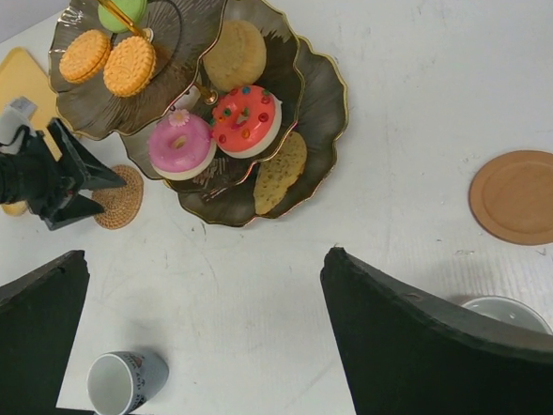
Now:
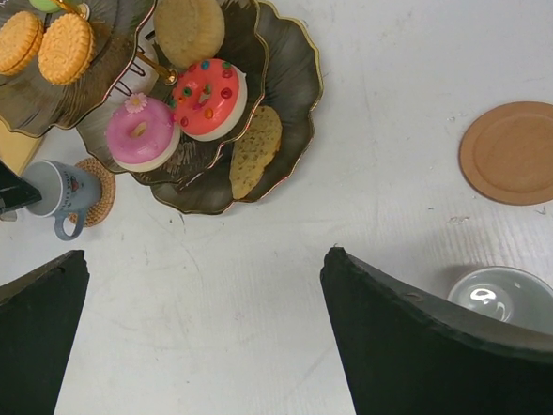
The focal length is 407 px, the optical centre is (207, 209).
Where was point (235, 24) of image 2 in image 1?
[275, 57]
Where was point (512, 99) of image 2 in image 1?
[521, 147]
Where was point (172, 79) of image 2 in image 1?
[212, 99]
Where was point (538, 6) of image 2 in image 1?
[551, 65]
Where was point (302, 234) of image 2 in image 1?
[317, 253]
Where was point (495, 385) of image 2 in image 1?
on the gripper
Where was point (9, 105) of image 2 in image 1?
[72, 110]
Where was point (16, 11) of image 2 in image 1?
[87, 29]
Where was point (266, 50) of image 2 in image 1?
[302, 82]
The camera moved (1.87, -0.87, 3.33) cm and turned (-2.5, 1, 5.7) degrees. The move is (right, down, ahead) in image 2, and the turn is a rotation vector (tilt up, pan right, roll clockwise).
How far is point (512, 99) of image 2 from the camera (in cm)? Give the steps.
Same point in image 1: (521, 147)
Lens distortion: small
With the camera's turn undone = (521, 147) rotated by (2.5, -1, -5.7) degrees = (504, 99)
Parallax in x = 504 − 512 = -8 px, too small to triangulate
Depth ≈ 35.2 cm
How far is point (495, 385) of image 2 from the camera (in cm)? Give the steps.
Same point in image 1: it moves with the camera, so can't triangulate
Depth ≈ 6.0 cm
